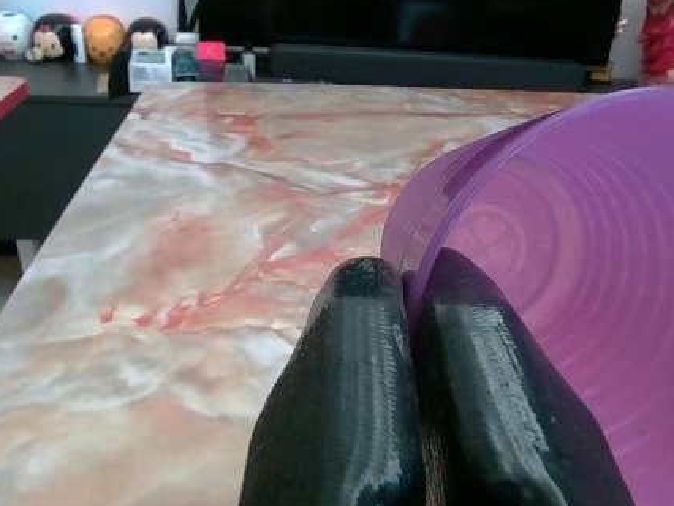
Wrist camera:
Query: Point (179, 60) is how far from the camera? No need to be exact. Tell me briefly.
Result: 142 cm from the camera.
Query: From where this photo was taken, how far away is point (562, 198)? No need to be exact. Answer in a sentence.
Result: Its depth is about 16 cm.
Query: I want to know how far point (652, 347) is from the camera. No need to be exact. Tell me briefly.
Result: 14 cm from the camera.
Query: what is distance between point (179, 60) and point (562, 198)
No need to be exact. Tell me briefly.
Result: Around 139 cm.
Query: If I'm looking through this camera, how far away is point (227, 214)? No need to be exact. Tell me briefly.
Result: Roughly 53 cm.
